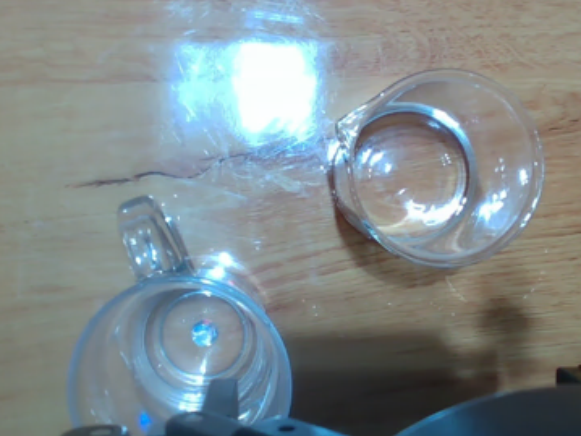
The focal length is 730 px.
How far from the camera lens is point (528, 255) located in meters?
0.430

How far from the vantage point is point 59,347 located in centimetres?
42.4

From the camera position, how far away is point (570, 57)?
1.400 ft

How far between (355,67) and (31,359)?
9.97 inches

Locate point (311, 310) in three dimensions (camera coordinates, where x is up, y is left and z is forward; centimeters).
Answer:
(-5.4, -1.2, 42.8)

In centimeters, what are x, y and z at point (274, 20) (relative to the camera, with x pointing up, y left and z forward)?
(11.4, 0.9, 42.1)

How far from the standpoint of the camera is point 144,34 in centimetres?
42.0

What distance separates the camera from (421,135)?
0.426 m

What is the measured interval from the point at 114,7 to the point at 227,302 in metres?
0.181

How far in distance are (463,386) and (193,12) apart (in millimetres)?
268

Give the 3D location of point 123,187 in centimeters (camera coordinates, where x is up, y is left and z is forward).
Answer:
(1.8, 9.7, 42.2)

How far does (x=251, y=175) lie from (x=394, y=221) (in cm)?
8.7

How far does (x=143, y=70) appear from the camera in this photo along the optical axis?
420 mm

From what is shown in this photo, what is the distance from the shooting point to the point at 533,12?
425 mm

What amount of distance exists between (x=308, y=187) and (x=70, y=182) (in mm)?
138

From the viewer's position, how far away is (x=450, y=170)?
427mm

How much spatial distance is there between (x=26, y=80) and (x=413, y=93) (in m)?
0.223

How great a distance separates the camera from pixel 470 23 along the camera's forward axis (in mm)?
425
